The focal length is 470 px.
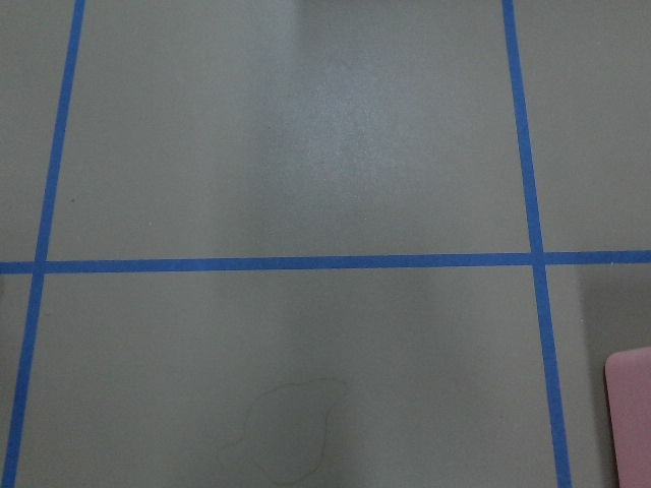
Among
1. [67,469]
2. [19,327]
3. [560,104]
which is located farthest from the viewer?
[560,104]

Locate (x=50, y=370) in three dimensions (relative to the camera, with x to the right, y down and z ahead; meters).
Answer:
(-0.213, 0.099, 0.362)

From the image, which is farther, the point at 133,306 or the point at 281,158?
the point at 281,158

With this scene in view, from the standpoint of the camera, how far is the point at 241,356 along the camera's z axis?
0.36m

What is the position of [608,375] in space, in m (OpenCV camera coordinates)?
(0.203, 0.096, 0.339)

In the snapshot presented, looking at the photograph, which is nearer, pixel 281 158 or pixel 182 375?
pixel 182 375

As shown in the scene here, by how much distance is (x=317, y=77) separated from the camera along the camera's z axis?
16.36 inches

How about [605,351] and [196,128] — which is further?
[196,128]

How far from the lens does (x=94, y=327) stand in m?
0.37

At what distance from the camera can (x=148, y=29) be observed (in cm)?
43.4

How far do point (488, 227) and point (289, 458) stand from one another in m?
0.23

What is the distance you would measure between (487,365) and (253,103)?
0.947 feet

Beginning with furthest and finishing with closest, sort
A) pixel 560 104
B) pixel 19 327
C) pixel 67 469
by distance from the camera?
pixel 560 104 > pixel 19 327 > pixel 67 469

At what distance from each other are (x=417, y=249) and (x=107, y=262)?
250 mm

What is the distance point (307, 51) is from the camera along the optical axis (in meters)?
0.42

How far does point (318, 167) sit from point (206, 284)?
13.3 centimetres

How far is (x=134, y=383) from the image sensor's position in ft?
1.17

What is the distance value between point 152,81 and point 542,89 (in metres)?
0.34

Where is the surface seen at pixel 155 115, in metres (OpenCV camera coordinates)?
(-0.150, -0.111, 0.412)

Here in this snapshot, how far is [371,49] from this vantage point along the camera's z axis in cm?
42.0

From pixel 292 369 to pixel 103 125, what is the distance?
0.27m

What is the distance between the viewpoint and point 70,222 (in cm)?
39.1

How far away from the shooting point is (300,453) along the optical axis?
0.34 meters
